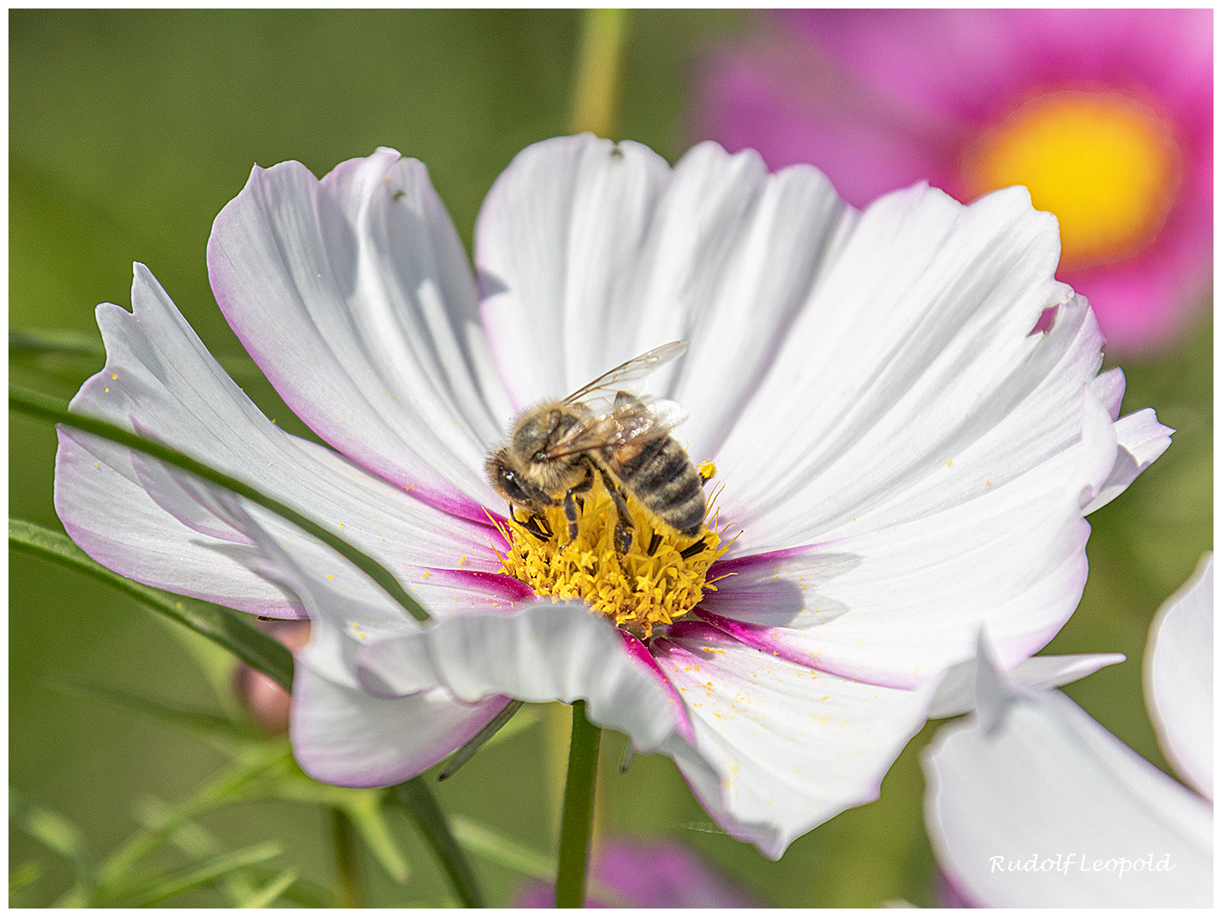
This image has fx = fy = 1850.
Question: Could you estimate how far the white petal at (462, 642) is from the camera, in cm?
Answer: 9.8 cm

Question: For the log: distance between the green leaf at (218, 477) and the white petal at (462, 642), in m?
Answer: 0.016 m

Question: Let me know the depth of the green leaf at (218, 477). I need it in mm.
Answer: 94 mm

